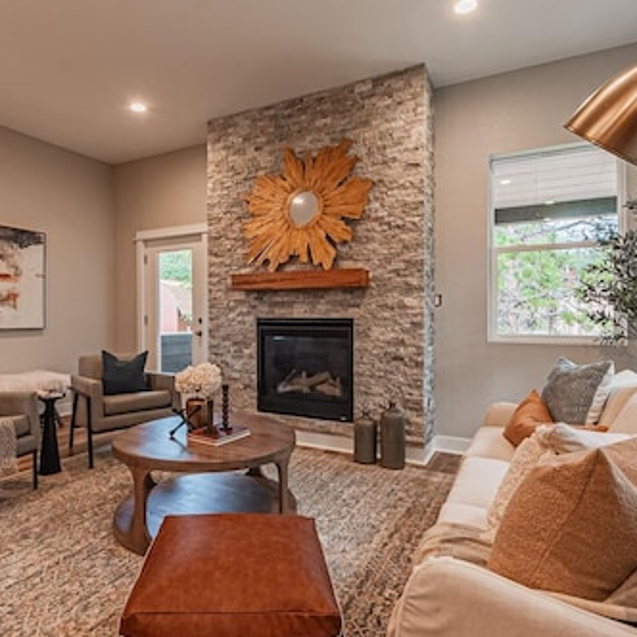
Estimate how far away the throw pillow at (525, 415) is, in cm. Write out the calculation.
Edges: (503, 434), (546, 405)
Actual size ~ 27.5 cm
Apparent size = sqrt((546 - 503)**2 + (434 - 405)**2) = 52 px
Focal length ~ 460 px
Depth = focal length * actual size / apparent size = 460 * 27.5 / 52 = 243.3 cm
